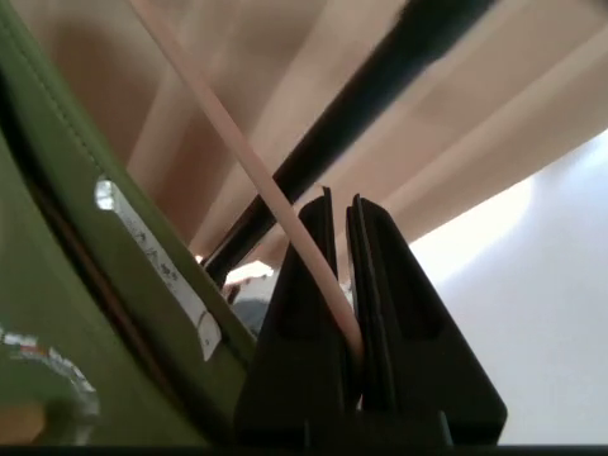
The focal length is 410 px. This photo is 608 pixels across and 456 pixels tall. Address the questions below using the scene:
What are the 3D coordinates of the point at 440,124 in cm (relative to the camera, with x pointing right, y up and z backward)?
(25.6, 19.3, -76.6)

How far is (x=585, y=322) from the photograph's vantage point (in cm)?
74.4

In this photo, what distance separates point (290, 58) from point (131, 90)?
214 millimetres

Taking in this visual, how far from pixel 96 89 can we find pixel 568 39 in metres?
0.68

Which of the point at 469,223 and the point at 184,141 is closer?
the point at 184,141

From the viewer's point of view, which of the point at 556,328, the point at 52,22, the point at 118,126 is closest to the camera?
the point at 52,22

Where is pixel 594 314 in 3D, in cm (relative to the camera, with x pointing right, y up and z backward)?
(53.3, -15.9, -73.5)

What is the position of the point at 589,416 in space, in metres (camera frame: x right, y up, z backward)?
(0.508, -0.335, -0.712)

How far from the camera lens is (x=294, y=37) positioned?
517mm

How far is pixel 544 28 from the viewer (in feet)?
1.92

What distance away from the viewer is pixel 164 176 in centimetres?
72.3

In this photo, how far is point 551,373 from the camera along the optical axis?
775mm

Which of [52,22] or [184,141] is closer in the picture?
[52,22]

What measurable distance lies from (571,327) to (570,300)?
5.0cm

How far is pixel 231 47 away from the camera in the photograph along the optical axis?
1.676ft

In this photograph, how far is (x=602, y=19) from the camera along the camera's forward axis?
574mm

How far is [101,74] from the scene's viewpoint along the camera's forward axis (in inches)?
20.08

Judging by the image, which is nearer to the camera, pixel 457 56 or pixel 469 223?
pixel 457 56

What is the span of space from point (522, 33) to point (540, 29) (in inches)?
1.08

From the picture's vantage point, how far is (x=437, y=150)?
2.739 feet

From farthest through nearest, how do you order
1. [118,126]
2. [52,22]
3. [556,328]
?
[556,328] > [118,126] > [52,22]

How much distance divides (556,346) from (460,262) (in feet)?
0.92

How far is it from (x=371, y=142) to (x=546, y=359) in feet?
1.78
